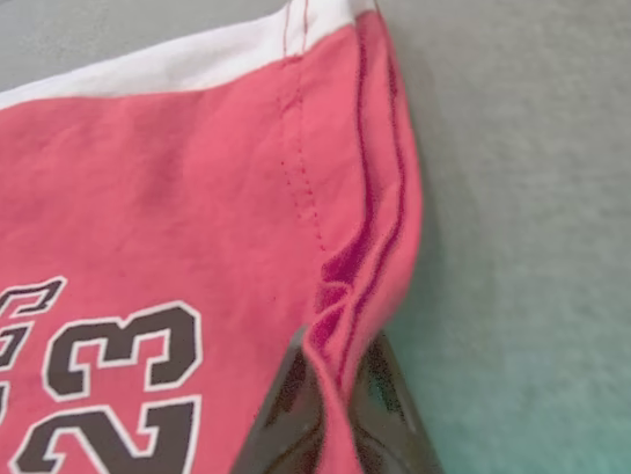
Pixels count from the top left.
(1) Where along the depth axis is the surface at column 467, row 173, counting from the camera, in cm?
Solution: 11.9 centimeters.
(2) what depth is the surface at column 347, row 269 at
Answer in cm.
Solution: 10.0 centimeters.
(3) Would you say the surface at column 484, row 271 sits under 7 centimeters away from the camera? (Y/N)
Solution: N.
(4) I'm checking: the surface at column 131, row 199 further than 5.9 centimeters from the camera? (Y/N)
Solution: Y.
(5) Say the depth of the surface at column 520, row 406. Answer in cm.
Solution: 8.7 centimeters.
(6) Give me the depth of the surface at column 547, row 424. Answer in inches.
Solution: 3.3 inches.
